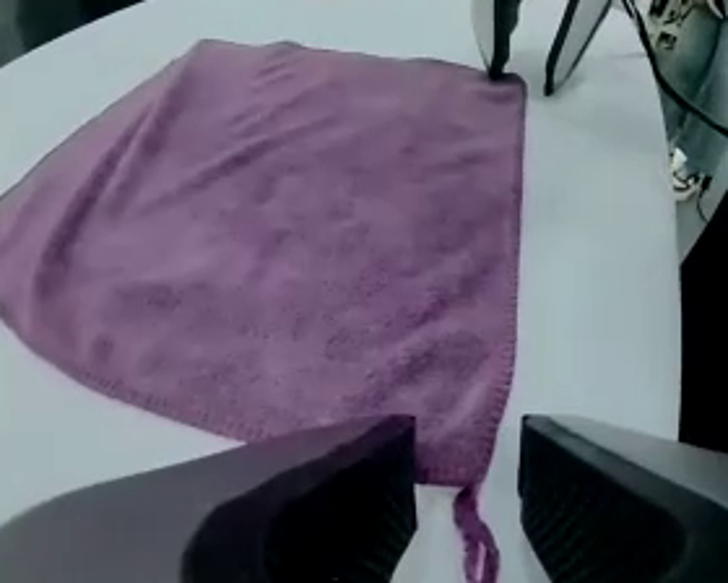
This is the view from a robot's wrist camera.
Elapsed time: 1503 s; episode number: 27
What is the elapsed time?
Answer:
1503 s
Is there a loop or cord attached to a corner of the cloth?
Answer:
Yes, a loop hangs from one corner of the cloth.
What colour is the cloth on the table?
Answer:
Purple
I need to know: is the towel near (261,230) over 10 cm from the camera?
Answer:
yep
Range to the surface at (560,347)? I need it in centimeters. Digits only.
Answer:
12.9
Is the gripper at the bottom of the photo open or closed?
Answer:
The gripper is open.
Can you tell how far the surface at (526,256) is from the camera? I need it in centimeters. Digits only.
Answer:
15.5
